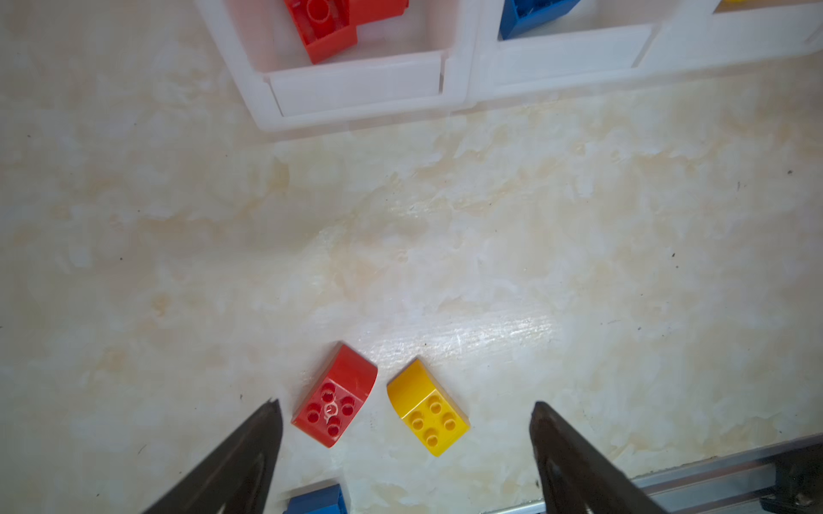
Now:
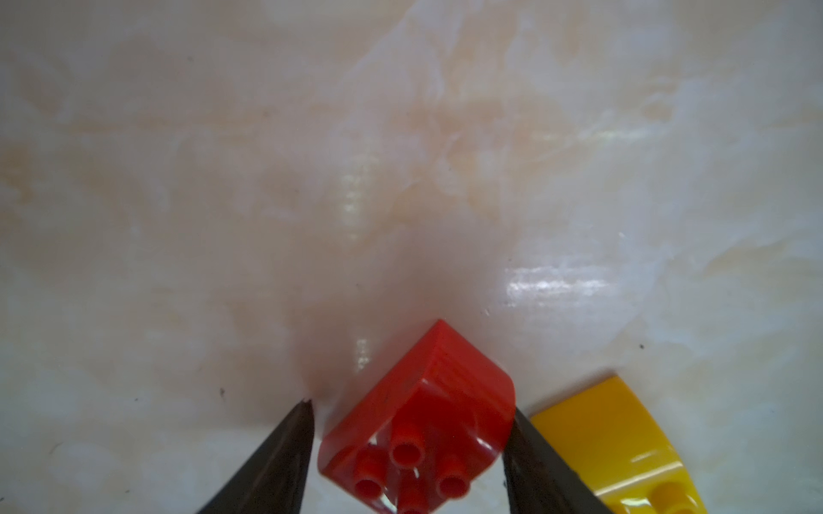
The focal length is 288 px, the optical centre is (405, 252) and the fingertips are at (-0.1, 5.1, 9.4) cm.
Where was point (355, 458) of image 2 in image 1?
[304, 409]
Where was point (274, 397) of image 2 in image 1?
[267, 395]
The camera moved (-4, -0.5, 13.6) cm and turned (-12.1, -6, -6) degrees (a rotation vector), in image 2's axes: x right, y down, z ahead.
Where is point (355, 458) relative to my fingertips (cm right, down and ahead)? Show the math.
Match in image 1: (304, 409)
Lens distortion: small
With the camera's turn undone = (304, 409) rotated by (12.1, 6, 6) degrees = (332, 326)
Parallax in y = 326 - 458 = -132 px
Pixels from centre = 326 - 252 = 74 px
Depth = (focal length * move down - pixels from centre * move ahead) / parallax = (288 * (-0.5) - 74 * 13.6) / (-132) = (-144 - 1006.4) / (-132) = -1150.4 / (-132) = 8.7 cm
Right of the camera ≈ -1.5 cm
Down from the camera ≈ 5.8 cm
Offset = (right, down, depth) - fingertips = (-1.5, 5.8, 8.7) - (-0.1, 5.1, 9.4) = (-1.4, 0.7, -0.7) cm
If I closed now, would that point be between the fingertips? yes
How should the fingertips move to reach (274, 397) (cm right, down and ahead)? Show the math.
Match in image 1: (267, 395)
Lens distortion: small
With the camera's turn undone = (267, 395) rotated by (12.1, 6, 6) degrees = (301, 310)
Parallax in y = 310 - 397 = -87 px
Pixels from centre = 310 - 252 = 58 px
Depth = (focal length * move down - pixels from centre * move ahead) / parallax = (288 * (-0.5) - 58 * 13.6) / (-87) = (-144 - 788.8) / (-87) = -932.8 / (-87) = 10.7 cm
Right of the camera ≈ -4.8 cm
Down from the camera ≈ 5.1 cm
Offset = (right, down, depth) - fingertips = (-4.8, 5.1, 10.7) - (-0.1, 5.1, 9.4) = (-4.7, 0.0, 1.3) cm
If I closed now, would that point be between the fingertips? maybe
